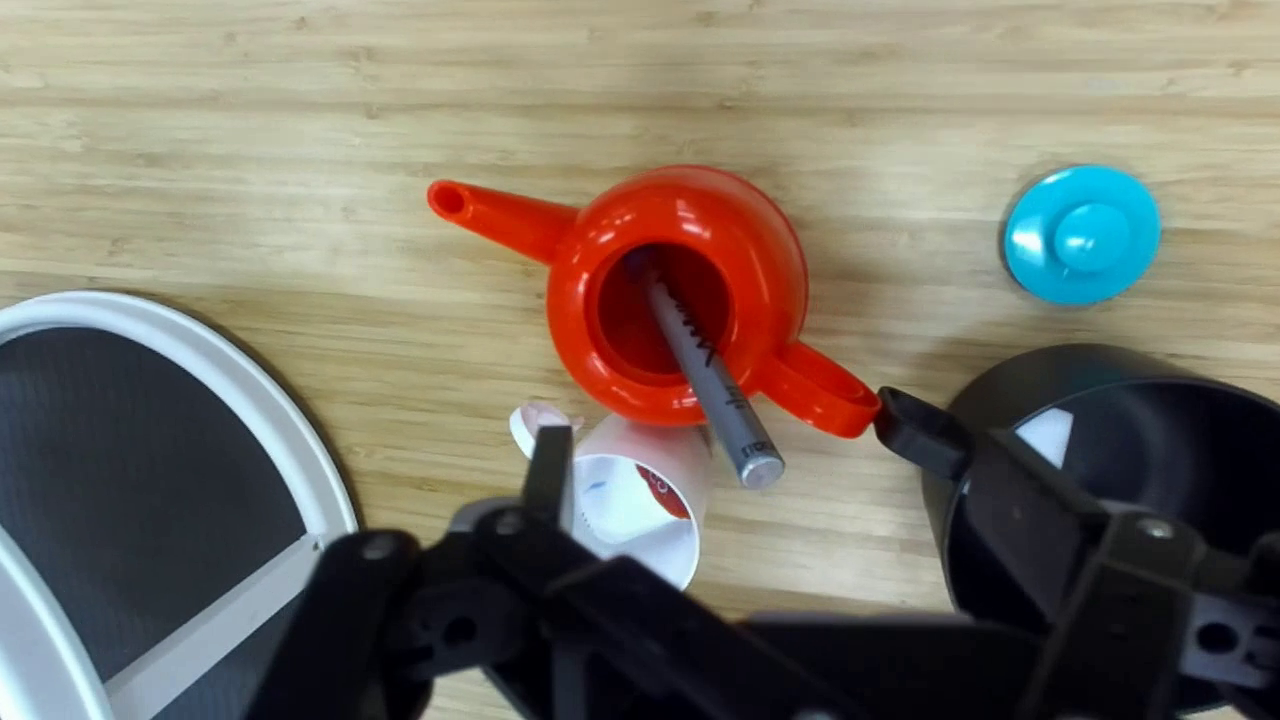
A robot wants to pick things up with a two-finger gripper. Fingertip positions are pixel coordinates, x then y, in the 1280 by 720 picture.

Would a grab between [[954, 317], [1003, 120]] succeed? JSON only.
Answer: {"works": false, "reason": "misses"}

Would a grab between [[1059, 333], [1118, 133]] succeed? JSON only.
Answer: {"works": true}

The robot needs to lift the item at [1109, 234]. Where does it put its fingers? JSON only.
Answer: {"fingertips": [[1042, 324], [1114, 140]]}

